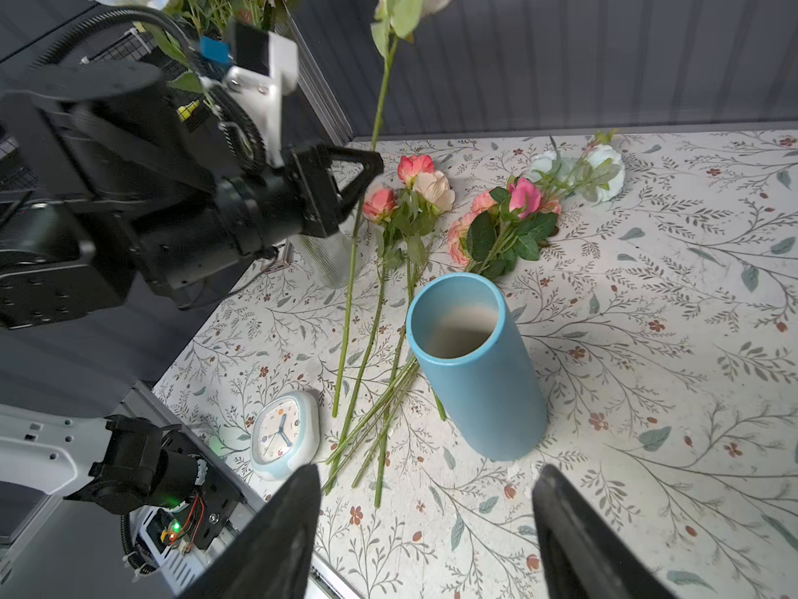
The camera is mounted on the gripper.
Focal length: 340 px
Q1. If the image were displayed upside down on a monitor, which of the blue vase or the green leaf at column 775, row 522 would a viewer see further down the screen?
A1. the blue vase

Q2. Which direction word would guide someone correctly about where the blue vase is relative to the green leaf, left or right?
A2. left

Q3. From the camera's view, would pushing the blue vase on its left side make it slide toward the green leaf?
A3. yes

